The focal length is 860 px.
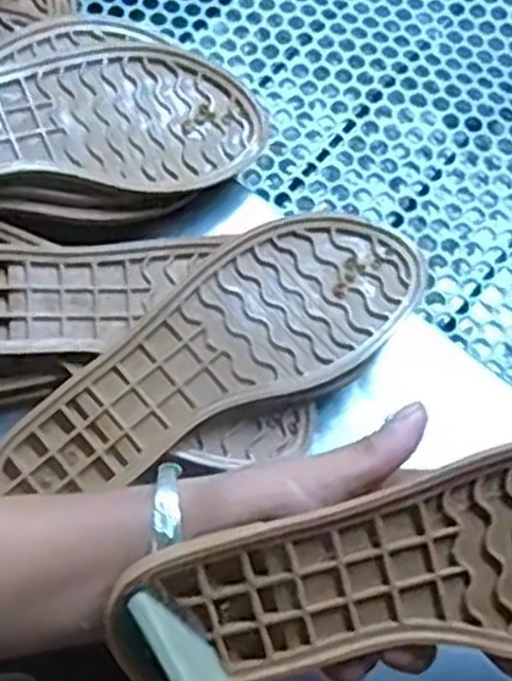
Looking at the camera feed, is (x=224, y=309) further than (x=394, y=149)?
No

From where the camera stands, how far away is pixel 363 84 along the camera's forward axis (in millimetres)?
580

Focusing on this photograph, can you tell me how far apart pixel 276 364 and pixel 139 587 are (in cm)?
16.1

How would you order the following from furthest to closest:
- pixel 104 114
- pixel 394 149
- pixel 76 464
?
pixel 394 149 > pixel 104 114 > pixel 76 464

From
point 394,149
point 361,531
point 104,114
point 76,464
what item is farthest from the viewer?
point 394,149

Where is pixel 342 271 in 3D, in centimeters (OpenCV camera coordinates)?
(4.6, -3.7, 46.1)

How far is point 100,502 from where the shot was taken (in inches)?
13.40

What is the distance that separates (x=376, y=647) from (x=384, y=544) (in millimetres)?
39

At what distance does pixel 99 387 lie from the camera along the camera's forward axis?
1.399ft

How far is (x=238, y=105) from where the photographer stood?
0.501 metres

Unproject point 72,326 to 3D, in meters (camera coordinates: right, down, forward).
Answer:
(-0.095, -0.007, 0.438)

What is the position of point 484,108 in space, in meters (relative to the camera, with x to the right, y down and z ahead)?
(0.149, -0.152, 0.575)

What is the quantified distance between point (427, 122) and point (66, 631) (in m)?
0.398

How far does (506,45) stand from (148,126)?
274mm

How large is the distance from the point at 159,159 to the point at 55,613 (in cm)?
25.8

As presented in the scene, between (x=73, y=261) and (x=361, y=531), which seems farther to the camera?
(x=73, y=261)

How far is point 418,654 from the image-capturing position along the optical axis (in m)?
0.334

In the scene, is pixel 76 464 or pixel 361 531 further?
pixel 76 464

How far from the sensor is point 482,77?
0.589 metres

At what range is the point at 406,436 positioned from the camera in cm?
32.8

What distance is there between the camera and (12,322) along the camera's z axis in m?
0.430

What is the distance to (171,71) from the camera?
493 mm

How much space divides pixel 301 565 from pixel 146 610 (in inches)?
2.43
